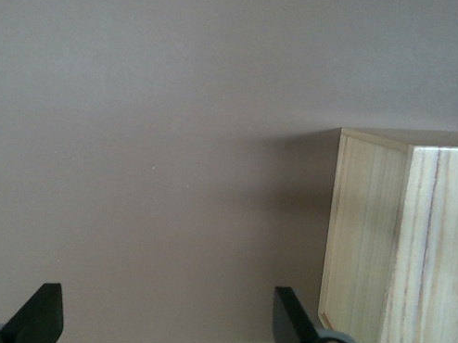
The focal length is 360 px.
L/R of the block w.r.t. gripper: right
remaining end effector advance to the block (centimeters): 24.3
